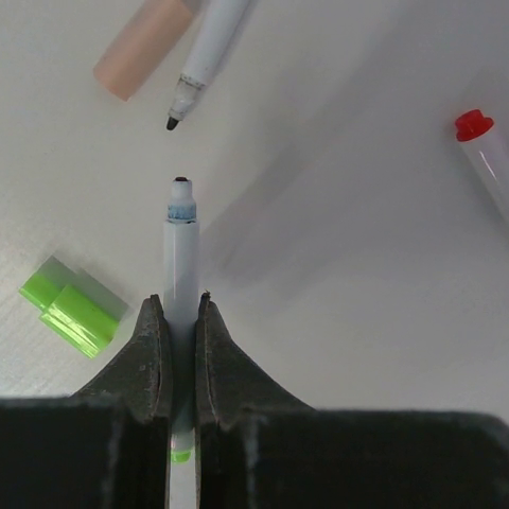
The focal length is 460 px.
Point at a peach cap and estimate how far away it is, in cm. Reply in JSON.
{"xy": [154, 31], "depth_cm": 12.5}
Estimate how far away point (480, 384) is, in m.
0.168
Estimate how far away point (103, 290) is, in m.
0.160
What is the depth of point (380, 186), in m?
0.142
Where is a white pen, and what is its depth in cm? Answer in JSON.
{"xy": [181, 223], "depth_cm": 11.2}
